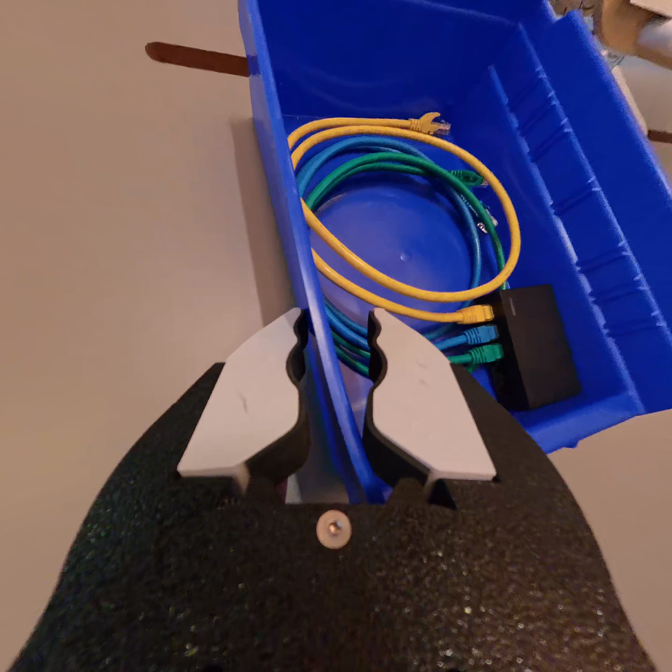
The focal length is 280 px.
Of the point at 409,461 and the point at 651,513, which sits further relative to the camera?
the point at 651,513

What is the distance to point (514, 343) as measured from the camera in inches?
7.66

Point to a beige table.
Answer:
(109, 254)

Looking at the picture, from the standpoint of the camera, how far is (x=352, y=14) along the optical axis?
17.6cm

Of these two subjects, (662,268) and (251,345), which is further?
(662,268)

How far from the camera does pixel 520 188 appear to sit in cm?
22.3

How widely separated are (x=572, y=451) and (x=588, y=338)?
0.300 ft

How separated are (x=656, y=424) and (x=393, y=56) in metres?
0.376

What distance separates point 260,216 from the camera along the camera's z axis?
20.0cm

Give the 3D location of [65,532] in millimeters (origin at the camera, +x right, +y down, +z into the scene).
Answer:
(-128, 93, 133)

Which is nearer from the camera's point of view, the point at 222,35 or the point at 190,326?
the point at 190,326

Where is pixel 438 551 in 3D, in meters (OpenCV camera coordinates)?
(0.017, 0.036, 0.046)

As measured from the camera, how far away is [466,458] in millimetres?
64

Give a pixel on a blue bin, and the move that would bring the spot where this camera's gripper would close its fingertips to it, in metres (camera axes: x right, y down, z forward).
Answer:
(600, 218), offset (0.174, -0.067, 0.042)

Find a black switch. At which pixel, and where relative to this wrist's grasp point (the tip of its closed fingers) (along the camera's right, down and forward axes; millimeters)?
(534, 345), offset (141, 17, 56)

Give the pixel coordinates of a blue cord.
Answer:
(345,149)

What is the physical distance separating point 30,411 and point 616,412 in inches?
12.98

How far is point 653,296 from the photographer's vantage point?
0.170 meters

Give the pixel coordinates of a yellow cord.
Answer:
[400,287]

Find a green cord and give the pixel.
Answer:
[382, 160]

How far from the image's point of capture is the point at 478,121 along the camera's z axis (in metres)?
0.242

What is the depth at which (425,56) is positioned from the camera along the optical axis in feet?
0.691

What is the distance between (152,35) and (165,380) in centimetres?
25.9
